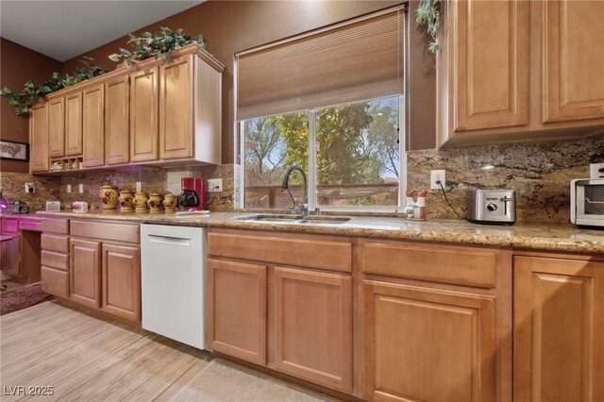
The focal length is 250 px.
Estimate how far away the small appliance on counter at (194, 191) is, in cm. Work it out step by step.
Opposite edges: (192, 176), (192, 210)
True span ≈ 30.3 cm
Apparent span = 210 − 176 = 34 px
Distance from the camera = focal length × true span ÷ apparent span = 250 × 30.3 ÷ 34 = 222.8 cm
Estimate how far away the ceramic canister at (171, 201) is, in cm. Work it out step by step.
Opposite edges: (170, 192), (170, 213)
True span ≈ 19.3 cm
Apparent span = 213 − 192 = 21 px
Distance from the camera = focal length × true span ÷ apparent span = 250 × 19.3 ÷ 21 = 229.8 cm
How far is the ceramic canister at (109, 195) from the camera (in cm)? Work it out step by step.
Opposite edges: (109, 184), (109, 210)
True span ≈ 27.9 cm
Apparent span = 210 − 184 = 26 px
Distance from the camera = focal length × true span ÷ apparent span = 250 × 27.9 ÷ 26 = 268.3 cm
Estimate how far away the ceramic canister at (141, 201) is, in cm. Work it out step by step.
Opposite edges: (140, 191), (140, 212)
True span ≈ 20.7 cm
Apparent span = 212 − 191 = 21 px
Distance from the camera = focal length × true span ÷ apparent span = 250 × 20.7 ÷ 21 = 246.4 cm
